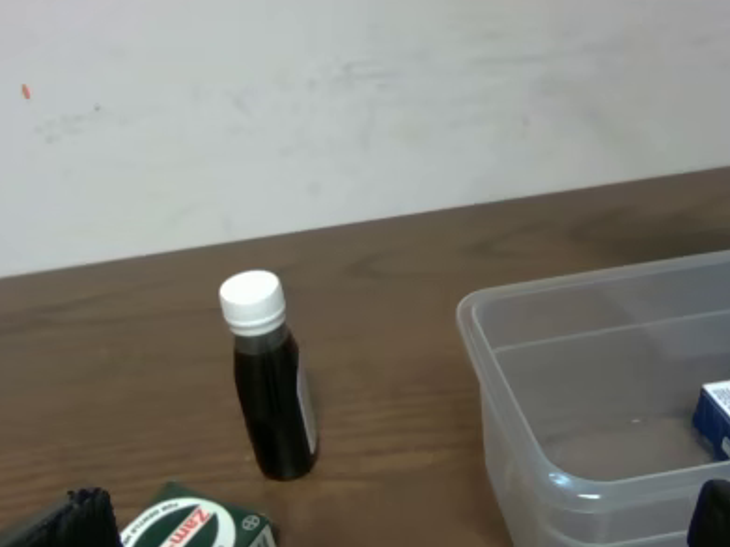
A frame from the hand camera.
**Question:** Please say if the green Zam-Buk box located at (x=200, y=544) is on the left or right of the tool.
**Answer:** left

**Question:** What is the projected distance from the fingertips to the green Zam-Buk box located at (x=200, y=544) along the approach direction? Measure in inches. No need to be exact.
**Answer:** around 5 in

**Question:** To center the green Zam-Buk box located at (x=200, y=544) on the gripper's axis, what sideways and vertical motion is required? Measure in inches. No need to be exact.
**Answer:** left 3 in, down 6 in

